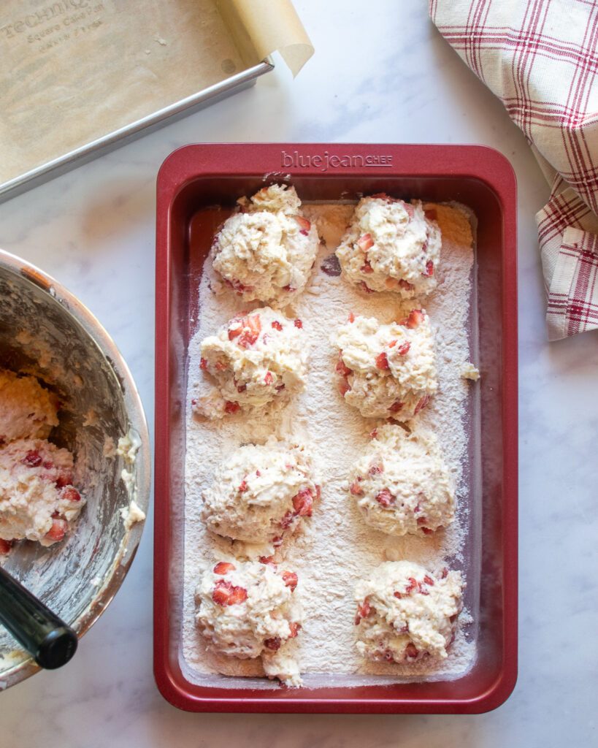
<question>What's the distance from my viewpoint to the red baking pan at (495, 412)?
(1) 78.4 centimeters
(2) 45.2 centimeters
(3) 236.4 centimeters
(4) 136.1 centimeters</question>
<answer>1</answer>
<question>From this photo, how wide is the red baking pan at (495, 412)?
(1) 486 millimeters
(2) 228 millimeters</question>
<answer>2</answer>
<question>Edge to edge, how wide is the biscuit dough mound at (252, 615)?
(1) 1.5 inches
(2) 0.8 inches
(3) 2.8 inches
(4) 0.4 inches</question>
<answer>3</answer>
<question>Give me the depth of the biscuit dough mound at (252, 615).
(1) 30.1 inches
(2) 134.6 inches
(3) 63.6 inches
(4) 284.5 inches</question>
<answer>1</answer>
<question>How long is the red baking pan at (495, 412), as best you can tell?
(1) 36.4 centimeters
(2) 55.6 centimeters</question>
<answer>1</answer>
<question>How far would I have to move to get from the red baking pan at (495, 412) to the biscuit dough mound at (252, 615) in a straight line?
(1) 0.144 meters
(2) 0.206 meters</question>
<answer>2</answer>
